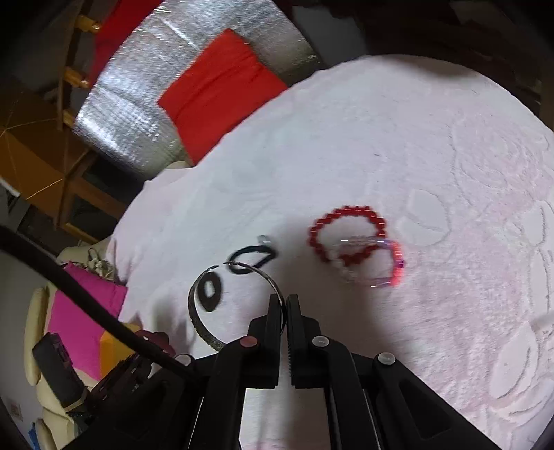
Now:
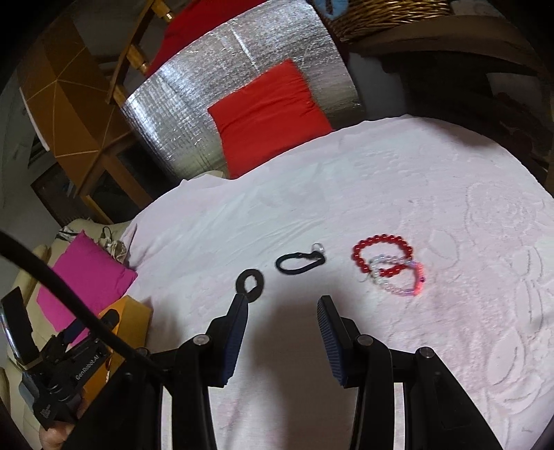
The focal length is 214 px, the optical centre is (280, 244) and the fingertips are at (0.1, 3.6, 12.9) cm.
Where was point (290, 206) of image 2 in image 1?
[242, 188]
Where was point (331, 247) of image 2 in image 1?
[284, 233]
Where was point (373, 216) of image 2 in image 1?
[330, 184]
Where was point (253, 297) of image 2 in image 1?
[214, 304]
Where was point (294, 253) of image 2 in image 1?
[246, 248]
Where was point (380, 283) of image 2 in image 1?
[347, 274]
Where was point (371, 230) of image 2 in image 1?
[329, 202]
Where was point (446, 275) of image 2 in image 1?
[434, 253]
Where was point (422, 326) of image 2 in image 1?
[404, 329]
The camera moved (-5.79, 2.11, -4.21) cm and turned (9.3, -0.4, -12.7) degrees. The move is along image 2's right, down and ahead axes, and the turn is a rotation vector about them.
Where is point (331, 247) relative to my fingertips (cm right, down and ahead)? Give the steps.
Same point in image 1: (284, 233)
Lens distortion: small
Corrected for the turn = (284, 233) rotated by (-9.3, 0.4, 12.7) degrees = (284, 269)
Shift in x = 284 − 331 = -47 px
Pixels from centre = 284 − 280 = 4 px
Depth = (focal length × move right − pixels from centre × move ahead) ÷ shift = (214 × (-5.79) − 4 × (-4.21)) ÷ (-47) = (-1239.06 − (-16.84)) ÷ (-47) = -1222.22 ÷ (-47) = 26.0 cm
Right of the camera = (x − centre x) × depth ÷ focal length = (331 − 280) × 26.0 ÷ 214 = 6.2 cm
Down from the camera = (y − centre y) × depth ÷ focal length = (247 − 244) × 26.0 ÷ 214 = 0.4 cm
Offset = (right, down, depth) − fingertips = (6.2, 0.4, 26.0) − (0.1, 3.6, 12.9) = (6.1, -3.2, 13.1) cm
Between the fingers? no
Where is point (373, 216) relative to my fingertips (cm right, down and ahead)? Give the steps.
Same point in image 1: (330, 184)
Lens distortion: too large to triangulate
Estimated depth ≈ 25.9 cm
Right of the camera ≈ 12.1 cm
Down from the camera ≈ -3.6 cm
Offset = (right, down, depth) − fingertips = (12.1, -3.6, 25.9) − (0.1, 3.6, 12.9) = (12.0, -7.2, 13.0) cm
Between the fingers? no
